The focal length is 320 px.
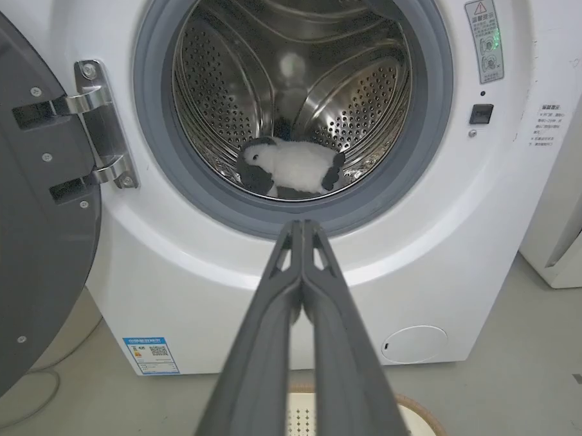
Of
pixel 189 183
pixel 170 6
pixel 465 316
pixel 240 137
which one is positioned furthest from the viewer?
pixel 240 137

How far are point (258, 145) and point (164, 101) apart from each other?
0.294m

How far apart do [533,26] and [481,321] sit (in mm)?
432

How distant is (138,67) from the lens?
12.52 inches

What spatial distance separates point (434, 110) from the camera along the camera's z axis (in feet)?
1.090

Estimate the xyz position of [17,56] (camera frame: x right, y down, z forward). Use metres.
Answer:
(-0.220, -0.130, 0.252)

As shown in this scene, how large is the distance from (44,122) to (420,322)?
1.789 ft

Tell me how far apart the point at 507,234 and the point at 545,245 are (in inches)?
18.40

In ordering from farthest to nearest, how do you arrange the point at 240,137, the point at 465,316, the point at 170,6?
the point at 240,137, the point at 465,316, the point at 170,6

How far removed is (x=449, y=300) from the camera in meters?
0.473

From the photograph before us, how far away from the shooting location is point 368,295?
0.464m

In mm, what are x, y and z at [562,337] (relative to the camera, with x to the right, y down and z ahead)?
(574, 255, 623)

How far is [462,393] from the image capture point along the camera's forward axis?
0.548 metres

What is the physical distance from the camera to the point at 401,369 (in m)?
0.593

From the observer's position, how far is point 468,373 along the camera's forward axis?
22.76 inches

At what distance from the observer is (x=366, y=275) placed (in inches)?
17.67

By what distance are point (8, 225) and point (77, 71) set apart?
0.160m

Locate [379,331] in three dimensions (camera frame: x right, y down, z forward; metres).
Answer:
(0.145, 0.186, 0.513)

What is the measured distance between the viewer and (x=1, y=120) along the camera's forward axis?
0.259 metres

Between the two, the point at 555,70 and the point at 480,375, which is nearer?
the point at 555,70

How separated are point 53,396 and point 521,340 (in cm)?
92.9

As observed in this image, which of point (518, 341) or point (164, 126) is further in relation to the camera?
point (518, 341)

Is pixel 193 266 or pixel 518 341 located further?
pixel 518 341
